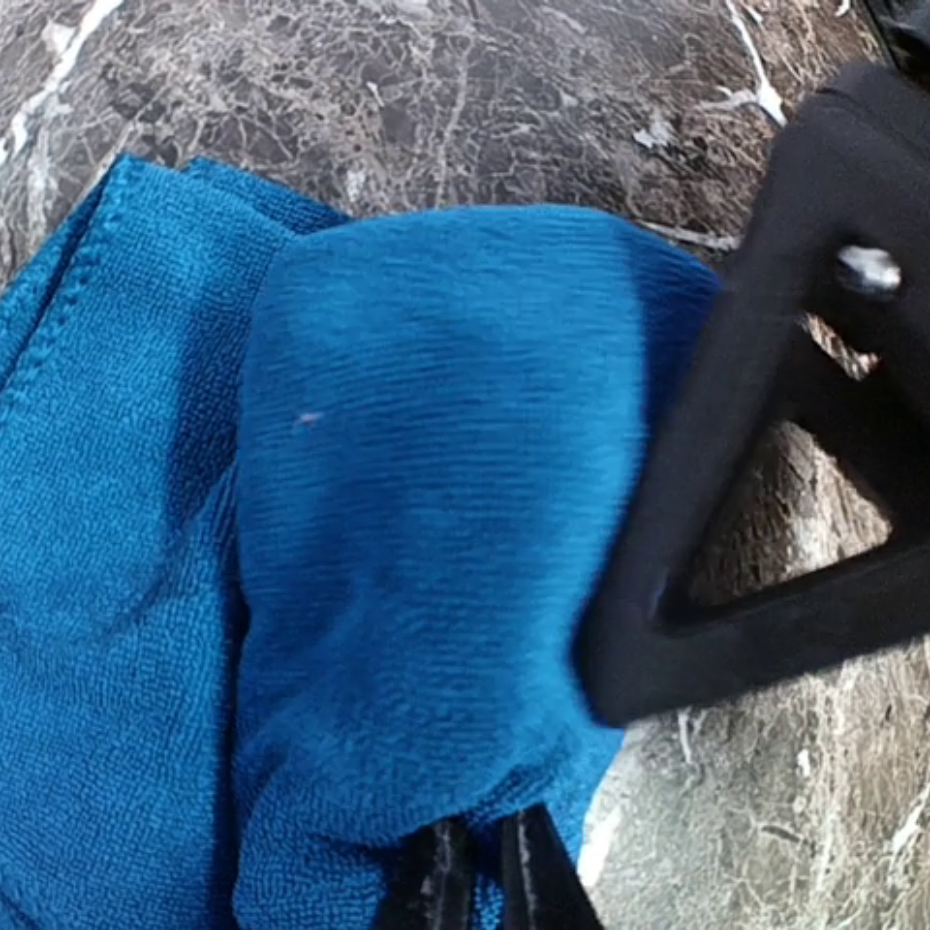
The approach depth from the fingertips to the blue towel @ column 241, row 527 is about 2.7 centimetres.
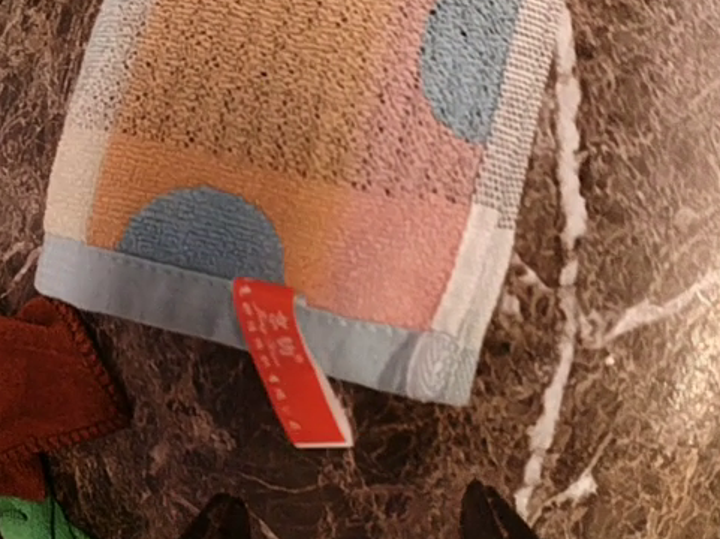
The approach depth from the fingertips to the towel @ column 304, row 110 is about 6.3 centimetres.
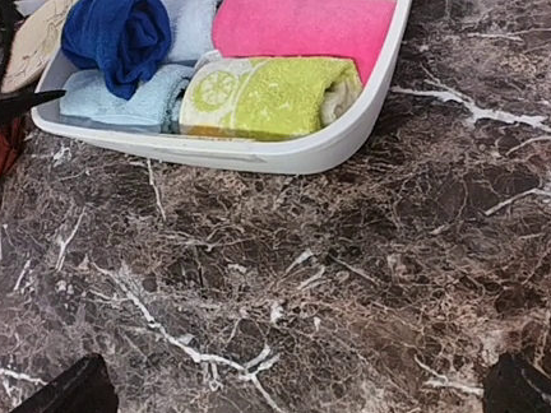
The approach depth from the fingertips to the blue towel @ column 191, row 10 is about 32.5 centimetres.
